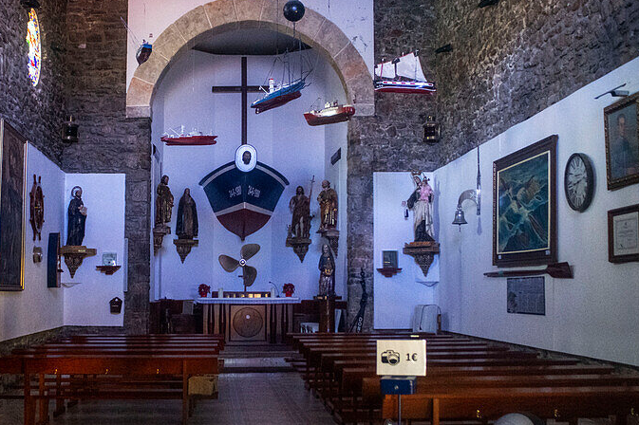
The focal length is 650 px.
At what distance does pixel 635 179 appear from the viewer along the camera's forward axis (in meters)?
6.45

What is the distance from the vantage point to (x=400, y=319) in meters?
12.4

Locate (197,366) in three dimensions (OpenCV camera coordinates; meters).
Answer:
(-1.09, 1.38, 5.66)

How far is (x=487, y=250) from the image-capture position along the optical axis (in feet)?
33.0

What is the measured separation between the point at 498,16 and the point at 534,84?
5.68 ft

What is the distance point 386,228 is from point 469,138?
2.37m

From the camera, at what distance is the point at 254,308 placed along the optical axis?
12.6m

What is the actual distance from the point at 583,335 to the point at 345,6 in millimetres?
8134

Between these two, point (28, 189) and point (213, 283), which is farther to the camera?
point (213, 283)

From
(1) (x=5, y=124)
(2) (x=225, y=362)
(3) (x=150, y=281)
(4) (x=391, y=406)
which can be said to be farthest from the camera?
(3) (x=150, y=281)

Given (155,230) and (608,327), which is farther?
(155,230)

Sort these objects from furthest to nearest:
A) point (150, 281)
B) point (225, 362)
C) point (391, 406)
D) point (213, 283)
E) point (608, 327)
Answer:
1. point (213, 283)
2. point (150, 281)
3. point (225, 362)
4. point (608, 327)
5. point (391, 406)

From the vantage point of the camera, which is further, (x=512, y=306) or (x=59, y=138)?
(x=59, y=138)

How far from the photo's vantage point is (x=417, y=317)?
11966 millimetres

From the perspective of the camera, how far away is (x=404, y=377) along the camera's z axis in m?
3.61

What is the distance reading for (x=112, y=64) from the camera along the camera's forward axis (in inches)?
483

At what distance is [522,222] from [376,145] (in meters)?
4.35

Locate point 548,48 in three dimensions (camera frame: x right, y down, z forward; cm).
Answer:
(276, -199, 854)

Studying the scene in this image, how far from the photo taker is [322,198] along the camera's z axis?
46.4ft

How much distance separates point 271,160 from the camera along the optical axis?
55.5 feet

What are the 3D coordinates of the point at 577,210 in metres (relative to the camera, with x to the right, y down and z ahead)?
(2.80, -0.01, 7.54)

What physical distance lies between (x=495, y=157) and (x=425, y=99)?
3.29m

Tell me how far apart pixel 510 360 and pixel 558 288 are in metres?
1.97
